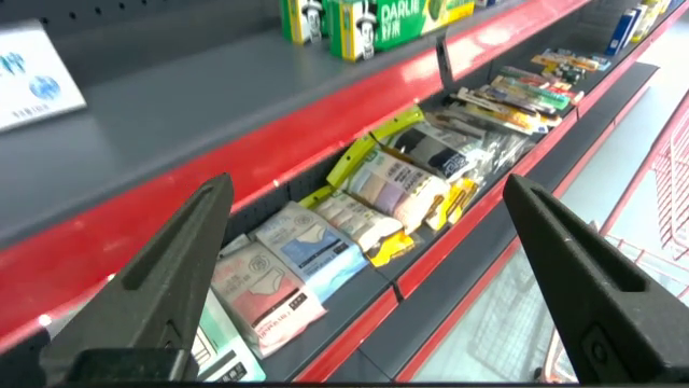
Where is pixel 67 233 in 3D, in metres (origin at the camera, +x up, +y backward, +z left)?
(-0.017, -0.184, 0.144)

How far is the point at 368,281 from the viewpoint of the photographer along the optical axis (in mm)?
653

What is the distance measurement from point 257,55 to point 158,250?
0.281 m

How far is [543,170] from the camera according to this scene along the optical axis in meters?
1.472

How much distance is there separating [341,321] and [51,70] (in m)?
0.500

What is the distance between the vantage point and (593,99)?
1.188 meters

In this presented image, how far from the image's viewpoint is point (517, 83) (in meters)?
1.172

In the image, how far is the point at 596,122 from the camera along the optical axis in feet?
5.661

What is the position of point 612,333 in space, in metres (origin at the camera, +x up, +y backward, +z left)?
(-0.030, -0.081, -0.060)

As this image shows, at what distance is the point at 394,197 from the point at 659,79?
2.542 meters

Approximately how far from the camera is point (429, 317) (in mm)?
1036

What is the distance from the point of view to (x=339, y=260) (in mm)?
634

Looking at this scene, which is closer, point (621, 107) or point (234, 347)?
point (234, 347)

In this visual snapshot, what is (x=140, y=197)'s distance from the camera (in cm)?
20.3

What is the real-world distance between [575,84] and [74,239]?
56.65 inches

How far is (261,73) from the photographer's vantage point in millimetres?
298

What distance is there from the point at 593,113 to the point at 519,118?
107.1 centimetres

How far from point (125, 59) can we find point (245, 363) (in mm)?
411

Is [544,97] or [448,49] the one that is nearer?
[448,49]

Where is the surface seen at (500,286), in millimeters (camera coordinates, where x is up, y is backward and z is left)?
(-296, -1245, -537)

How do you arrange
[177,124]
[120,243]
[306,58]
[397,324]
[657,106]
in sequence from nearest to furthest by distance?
[120,243]
[177,124]
[306,58]
[397,324]
[657,106]

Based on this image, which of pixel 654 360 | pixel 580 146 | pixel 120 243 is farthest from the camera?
pixel 580 146

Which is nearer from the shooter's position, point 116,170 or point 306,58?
point 116,170
